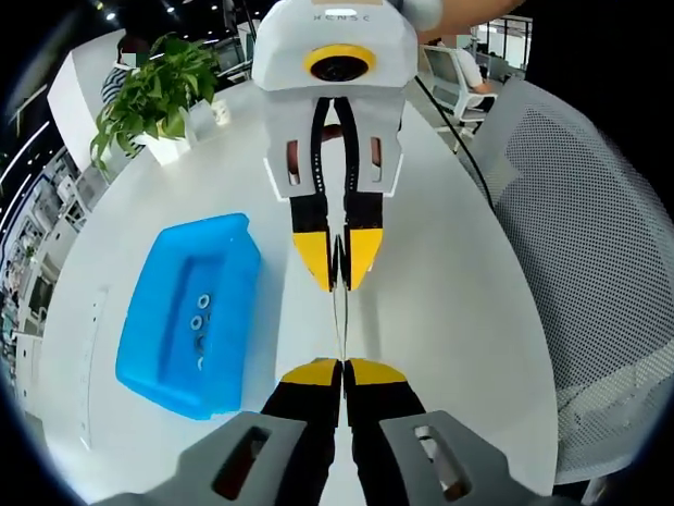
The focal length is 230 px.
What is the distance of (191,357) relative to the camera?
163 millimetres

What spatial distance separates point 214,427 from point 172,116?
1.848 ft

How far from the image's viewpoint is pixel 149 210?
338mm

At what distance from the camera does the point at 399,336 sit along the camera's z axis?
0.160 meters

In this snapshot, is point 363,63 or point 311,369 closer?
point 363,63

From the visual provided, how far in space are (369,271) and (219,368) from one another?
0.142 meters

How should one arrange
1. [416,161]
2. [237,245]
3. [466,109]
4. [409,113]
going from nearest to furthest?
[237,245] → [416,161] → [409,113] → [466,109]

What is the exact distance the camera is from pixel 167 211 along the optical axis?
315 mm

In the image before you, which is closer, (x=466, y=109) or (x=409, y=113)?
(x=409, y=113)

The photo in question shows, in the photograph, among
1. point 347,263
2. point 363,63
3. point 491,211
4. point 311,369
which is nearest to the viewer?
point 363,63

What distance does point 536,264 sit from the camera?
7.00 inches

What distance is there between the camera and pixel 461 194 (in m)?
0.239

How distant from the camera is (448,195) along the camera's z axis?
24.0 centimetres

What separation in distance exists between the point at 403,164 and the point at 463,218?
0.377 ft

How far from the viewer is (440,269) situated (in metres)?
0.187

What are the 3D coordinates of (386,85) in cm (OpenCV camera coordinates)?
(2.4, -8.2, 8.9)

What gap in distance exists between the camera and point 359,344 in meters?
0.161

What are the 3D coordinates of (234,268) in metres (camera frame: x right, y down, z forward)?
(-0.079, 0.012, 0.164)

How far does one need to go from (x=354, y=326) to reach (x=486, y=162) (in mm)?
274

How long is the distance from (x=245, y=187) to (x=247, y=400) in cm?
27.2

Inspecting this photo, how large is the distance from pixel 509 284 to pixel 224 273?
0.785 ft

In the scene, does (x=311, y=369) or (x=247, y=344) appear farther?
(x=247, y=344)

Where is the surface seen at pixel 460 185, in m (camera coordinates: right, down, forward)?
(0.153, -0.085, 0.248)
